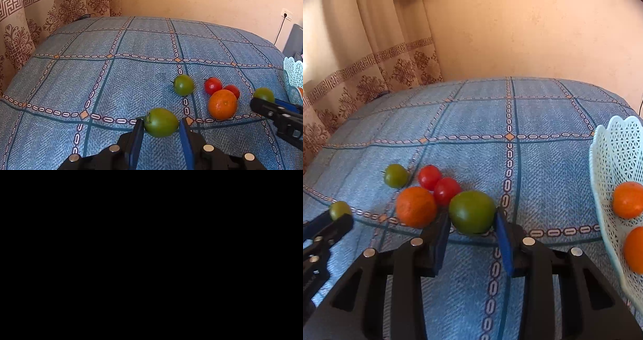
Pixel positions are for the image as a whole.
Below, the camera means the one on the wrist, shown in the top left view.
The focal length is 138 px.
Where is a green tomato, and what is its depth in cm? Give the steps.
Pixel: (161, 122)
Endpoints: (144, 124), (178, 121)
Size in pixels = sqrt((178 - 144)**2 + (124 - 121)**2) = 34 px
Real size ~ 3.0 cm
Depth = focal length * real size / size in pixels = 138 * 3.0 / 34 = 12.2 cm
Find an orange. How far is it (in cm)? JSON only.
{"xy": [222, 104], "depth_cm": 15.1}
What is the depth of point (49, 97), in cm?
15.6
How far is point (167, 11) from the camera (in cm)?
93.9
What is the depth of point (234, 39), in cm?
36.4
